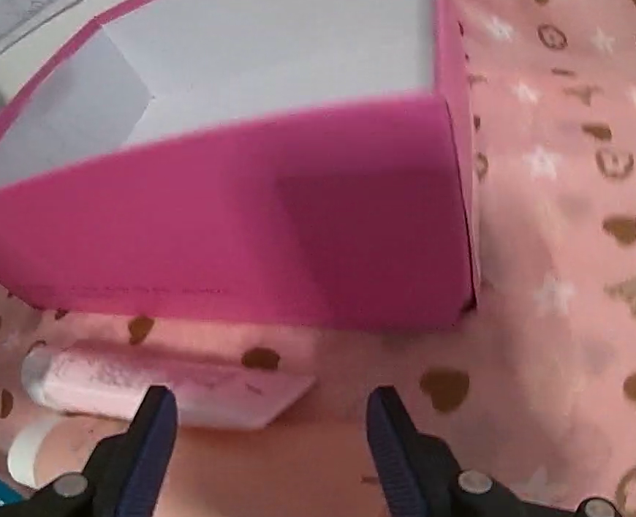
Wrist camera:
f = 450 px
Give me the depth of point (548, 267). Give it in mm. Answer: The camera is 169 mm from point (548, 267).
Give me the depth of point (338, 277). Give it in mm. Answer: The camera is 153 mm from point (338, 277).
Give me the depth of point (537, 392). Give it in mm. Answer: The camera is 141 mm from point (537, 392).
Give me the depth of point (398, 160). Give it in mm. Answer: The camera is 104 mm from point (398, 160).
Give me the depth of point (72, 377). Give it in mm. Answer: The camera is 171 mm from point (72, 377).
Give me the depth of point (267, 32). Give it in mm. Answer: The camera is 323 mm from point (267, 32).
